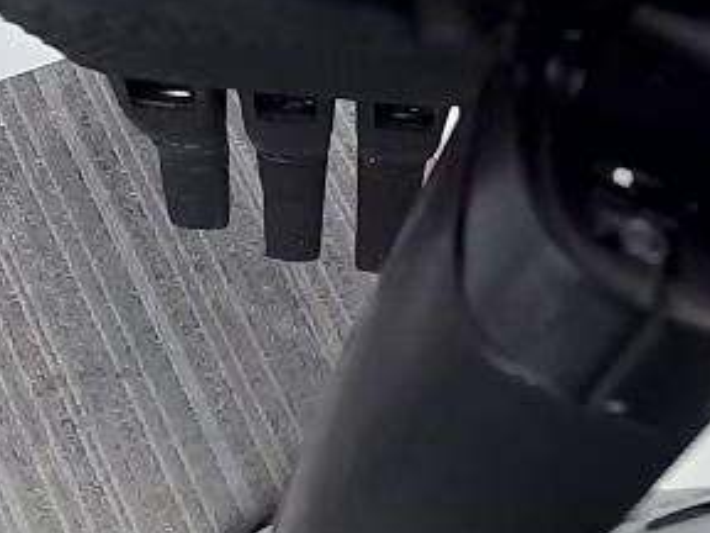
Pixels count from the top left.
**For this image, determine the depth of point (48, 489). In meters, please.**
Around 0.717 m.

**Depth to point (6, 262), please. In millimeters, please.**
Around 764 mm.

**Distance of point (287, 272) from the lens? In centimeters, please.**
Around 76.9 cm.

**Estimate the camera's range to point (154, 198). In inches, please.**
Around 30.8 in.

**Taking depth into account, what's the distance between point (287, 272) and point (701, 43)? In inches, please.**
Around 28.4 in.

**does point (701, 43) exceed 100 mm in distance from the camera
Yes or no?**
No.

